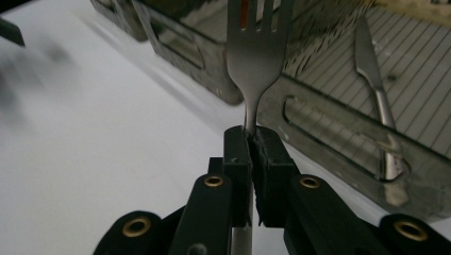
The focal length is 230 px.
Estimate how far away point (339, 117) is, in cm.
13.8
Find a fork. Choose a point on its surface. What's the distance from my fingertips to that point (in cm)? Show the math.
Where the fingertips would meet: pixel (243, 140), depth ≈ 11.2 cm
Fork: pixel (255, 41), depth ≈ 8.7 cm
Forward = object depth − fingertip depth = 8.7 − 11.2 = -2.5 cm
Right of the fingertips ≈ 0.3 cm
Down from the fingertips ≈ -3.9 cm
Total distance = √(forward² + right² + down²) = √((-2.5)² + 0.3² + (-3.9)²) = 4.6 cm
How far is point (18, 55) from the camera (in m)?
0.348
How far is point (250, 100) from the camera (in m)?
0.096
